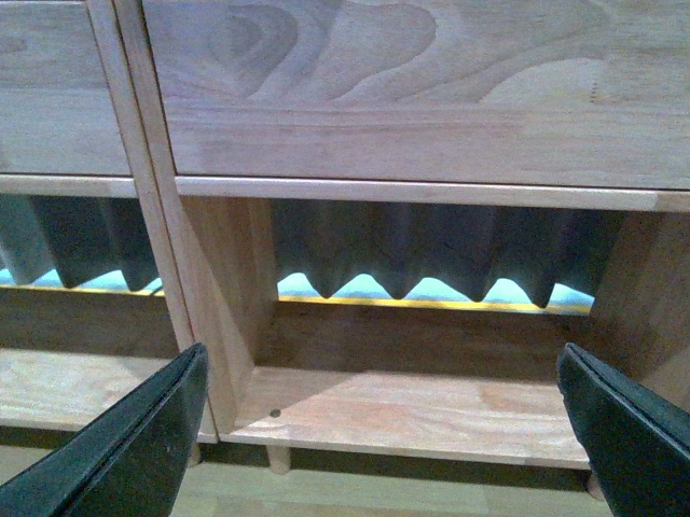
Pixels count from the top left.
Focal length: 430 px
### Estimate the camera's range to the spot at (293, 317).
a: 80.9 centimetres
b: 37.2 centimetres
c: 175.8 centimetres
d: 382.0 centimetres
a

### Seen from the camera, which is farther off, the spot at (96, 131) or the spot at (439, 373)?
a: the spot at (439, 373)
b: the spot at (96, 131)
a

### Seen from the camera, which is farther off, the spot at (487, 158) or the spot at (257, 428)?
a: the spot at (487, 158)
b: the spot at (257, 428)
b

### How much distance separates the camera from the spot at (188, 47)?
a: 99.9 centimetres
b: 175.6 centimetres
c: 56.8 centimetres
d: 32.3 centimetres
d

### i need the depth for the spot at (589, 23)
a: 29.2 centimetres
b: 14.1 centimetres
a

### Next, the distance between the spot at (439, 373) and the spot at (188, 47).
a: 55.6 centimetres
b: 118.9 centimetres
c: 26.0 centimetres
a

